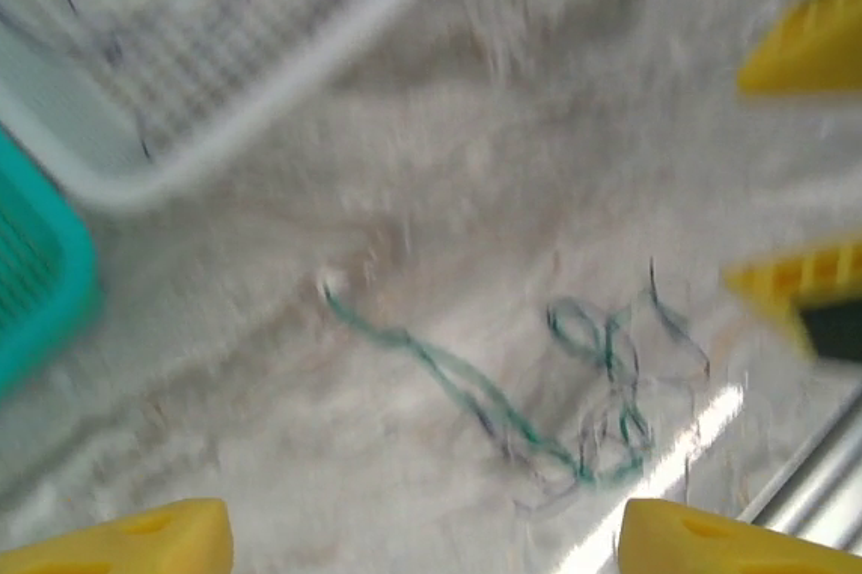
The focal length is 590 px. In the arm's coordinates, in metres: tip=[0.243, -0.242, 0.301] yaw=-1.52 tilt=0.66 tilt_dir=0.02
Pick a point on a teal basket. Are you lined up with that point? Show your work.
Teal basket: at (11, 274)
Spot straight below the gripper: (413, 464)
Error right in the image ≈ -0.257 m
Error up in the image ≈ 0.116 m
Image right, in the arm's axes = (cos(yaw), sin(yaw)) = (cos(-1.52), sin(-1.52)) = (0.051, -0.999)
Image up, in the arm's axes = (-sin(yaw), cos(yaw)) = (0.999, 0.051)
Move = error right * image right + error up * image up = -0.257 * (0.051, -0.999) + 0.116 * (0.999, 0.051) = (0.103, 0.263) m
New position = tip + move = (0.243, -0.242) + (0.103, 0.263) = (0.346, 0.021) m
Length of the move = sqrt(0.103^2 + 0.263^2) = 0.282 m
Lined up (within 0.02 m)? 0.282 >= 0.02, so no
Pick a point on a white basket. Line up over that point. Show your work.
White basket: at (134, 64)
Spot straight below the gripper: (413, 464)
Error right in the image ≈ -0.190 m
Error up in the image ≈ 0.264 m
Image right, in the arm's axes = (cos(yaw), sin(yaw)) = (cos(-1.52), sin(-1.52)) = (0.051, -0.999)
Image up, in the arm's axes = (-sin(yaw), cos(yaw)) = (0.999, 0.051)
Move = error right * image right + error up * image up = -0.190 * (0.051, -0.999) + 0.264 * (0.999, 0.051) = (0.254, 0.203) m
New position = tip + move = (0.243, -0.242) + (0.254, 0.203) = (0.497, -0.039) m
Length of the move = sqrt(0.254^2 + 0.203^2) = 0.325 m
Already lined up (within 0.02 m)? 0.325 >= 0.02, so no
